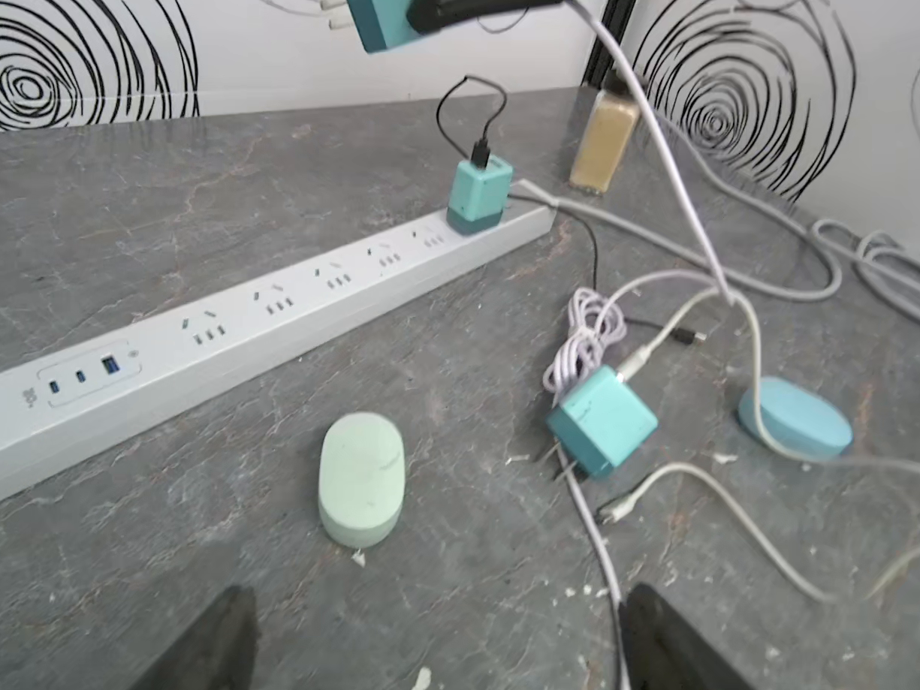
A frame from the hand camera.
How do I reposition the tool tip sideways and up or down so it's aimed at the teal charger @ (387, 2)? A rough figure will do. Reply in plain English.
You'd go 2 centimeters left and 11 centimeters up.

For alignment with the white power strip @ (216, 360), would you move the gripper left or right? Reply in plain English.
Looks like left.

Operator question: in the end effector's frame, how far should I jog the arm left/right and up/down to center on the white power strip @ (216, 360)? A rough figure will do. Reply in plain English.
Move the gripper 12 centimeters left and 5 centimeters down.

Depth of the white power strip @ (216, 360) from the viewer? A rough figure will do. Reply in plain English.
Roughly 27 centimeters from the viewpoint.

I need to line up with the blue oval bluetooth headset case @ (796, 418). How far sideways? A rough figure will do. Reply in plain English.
Maybe 22 centimeters right.

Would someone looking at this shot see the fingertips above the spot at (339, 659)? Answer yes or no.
Yes.

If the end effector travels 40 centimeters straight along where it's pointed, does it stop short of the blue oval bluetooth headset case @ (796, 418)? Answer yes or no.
No.

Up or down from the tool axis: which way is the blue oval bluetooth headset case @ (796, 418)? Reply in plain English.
It's down.

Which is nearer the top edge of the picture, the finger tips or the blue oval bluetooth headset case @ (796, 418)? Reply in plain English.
The blue oval bluetooth headset case @ (796, 418) is nearer the top of the picture than the finger tips.

